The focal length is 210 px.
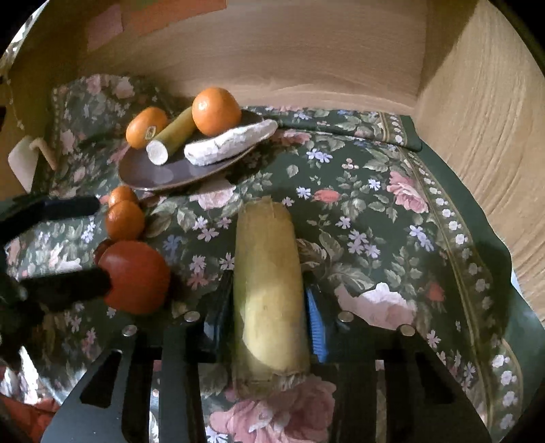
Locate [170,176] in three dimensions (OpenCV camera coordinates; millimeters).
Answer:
(-105, -53, 206)

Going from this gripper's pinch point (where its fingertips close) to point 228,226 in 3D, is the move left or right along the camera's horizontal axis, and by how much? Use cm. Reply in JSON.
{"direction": "left", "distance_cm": 3.2}

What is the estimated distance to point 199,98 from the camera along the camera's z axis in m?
0.21

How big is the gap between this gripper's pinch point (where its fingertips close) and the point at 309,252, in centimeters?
3.4

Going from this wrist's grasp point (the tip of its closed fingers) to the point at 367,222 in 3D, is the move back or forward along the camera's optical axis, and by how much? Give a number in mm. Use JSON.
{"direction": "forward", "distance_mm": 26}

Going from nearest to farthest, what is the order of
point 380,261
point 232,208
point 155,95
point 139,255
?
point 139,255 < point 380,261 < point 232,208 < point 155,95

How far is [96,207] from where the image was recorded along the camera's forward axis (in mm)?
130

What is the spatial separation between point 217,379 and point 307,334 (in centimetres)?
5.3

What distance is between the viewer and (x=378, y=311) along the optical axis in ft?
0.35

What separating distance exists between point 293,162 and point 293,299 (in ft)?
0.52

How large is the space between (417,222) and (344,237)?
3.14 inches

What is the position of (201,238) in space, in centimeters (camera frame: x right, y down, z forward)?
(-5.0, 0.9, 15.4)

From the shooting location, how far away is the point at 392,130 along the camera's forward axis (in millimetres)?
240

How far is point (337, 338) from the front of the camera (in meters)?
0.07

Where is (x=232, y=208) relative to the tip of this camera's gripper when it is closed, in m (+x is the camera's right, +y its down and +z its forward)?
(-0.031, -0.051, 0.048)

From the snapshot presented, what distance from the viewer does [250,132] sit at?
189 mm

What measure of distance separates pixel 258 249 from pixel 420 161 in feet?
0.86

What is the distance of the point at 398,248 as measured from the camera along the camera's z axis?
0.443ft

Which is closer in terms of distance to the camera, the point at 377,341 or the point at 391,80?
the point at 377,341

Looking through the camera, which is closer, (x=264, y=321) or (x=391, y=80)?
(x=264, y=321)

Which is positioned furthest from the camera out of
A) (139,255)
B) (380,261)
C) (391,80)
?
(391,80)

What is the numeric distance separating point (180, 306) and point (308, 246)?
0.10 metres

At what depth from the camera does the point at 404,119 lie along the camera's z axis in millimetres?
253

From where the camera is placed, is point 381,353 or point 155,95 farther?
point 155,95

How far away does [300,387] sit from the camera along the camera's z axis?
8.0cm

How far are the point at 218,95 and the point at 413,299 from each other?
268 mm

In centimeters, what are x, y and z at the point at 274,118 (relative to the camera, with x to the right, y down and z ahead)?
(1.0, -15.7, 28.1)
